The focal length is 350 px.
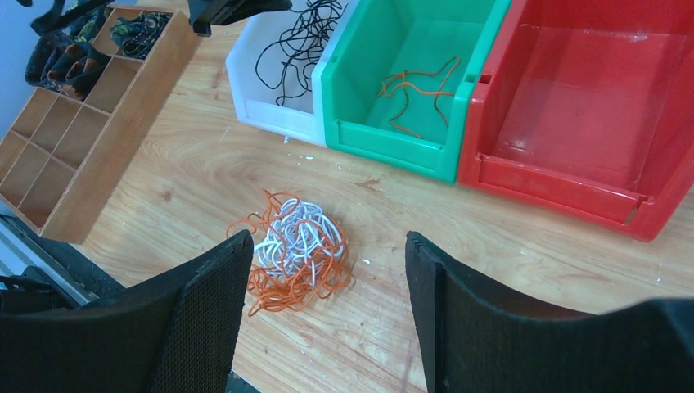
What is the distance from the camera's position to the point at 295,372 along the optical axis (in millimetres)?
292

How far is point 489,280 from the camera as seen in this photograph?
9.4cm

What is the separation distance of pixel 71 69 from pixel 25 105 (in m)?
0.130

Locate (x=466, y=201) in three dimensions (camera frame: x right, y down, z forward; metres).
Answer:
(0.100, 0.006, 0.285)

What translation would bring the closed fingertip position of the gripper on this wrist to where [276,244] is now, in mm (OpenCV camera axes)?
(-48, 20, 133)

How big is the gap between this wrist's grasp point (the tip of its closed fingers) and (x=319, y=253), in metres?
0.136

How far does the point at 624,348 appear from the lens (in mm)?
38

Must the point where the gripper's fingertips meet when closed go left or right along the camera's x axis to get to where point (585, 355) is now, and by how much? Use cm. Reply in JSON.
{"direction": "right", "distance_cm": 3.7}

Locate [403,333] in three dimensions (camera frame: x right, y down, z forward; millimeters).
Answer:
(46, 107, 269)

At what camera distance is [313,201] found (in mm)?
344

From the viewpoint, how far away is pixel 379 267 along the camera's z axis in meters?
0.295

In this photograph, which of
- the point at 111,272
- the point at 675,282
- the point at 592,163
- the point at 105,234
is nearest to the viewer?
the point at 675,282

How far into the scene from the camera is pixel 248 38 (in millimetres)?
348

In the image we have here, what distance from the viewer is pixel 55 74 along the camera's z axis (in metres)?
0.517

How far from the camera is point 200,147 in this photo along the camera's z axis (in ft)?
1.438

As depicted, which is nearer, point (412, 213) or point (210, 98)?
point (412, 213)

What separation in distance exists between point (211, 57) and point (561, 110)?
1.445 feet

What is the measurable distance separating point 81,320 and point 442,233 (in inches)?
10.26

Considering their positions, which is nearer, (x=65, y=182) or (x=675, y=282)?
(x=675, y=282)

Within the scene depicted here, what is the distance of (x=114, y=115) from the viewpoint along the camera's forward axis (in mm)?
456

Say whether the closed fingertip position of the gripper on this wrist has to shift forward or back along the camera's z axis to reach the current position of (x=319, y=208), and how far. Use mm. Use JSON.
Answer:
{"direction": "forward", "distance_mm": 152}

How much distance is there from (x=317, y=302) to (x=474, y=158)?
17.6 centimetres

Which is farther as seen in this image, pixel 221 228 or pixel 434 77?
pixel 221 228

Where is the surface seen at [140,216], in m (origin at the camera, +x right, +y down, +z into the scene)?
(-0.256, 0.028, 0.440)

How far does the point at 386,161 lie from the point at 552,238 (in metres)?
0.135

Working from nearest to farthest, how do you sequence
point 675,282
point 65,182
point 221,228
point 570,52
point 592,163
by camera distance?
point 675,282 → point 592,163 → point 570,52 → point 221,228 → point 65,182

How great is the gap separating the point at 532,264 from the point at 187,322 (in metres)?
0.240
